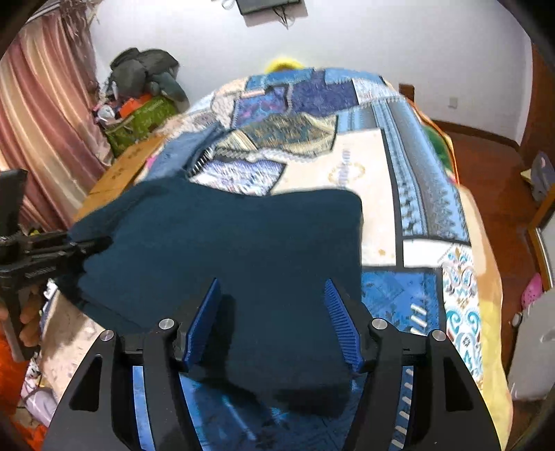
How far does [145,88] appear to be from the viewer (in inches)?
45.29

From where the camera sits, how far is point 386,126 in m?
0.331

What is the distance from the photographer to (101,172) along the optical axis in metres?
1.327

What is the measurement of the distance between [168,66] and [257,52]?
28.21 inches

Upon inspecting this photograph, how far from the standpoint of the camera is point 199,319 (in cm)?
8.0

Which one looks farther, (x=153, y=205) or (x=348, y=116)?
(x=348, y=116)

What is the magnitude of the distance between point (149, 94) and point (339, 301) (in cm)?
186.4

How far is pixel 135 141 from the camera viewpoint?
1.378 m

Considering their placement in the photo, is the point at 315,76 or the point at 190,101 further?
the point at 190,101

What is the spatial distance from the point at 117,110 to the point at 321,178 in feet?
6.280

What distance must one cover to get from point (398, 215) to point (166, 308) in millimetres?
225

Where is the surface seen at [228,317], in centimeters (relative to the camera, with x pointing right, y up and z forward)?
(-2.8, -5.7, 13.1)

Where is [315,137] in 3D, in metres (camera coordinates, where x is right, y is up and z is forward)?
(0.090, 0.187, 0.399)

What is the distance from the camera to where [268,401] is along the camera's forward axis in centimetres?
9.5

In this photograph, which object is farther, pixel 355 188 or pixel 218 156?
pixel 218 156

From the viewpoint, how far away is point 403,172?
0.757 ft

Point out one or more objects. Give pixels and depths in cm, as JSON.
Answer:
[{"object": "pants", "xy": [242, 243], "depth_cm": 17.3}]

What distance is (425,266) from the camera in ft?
0.485
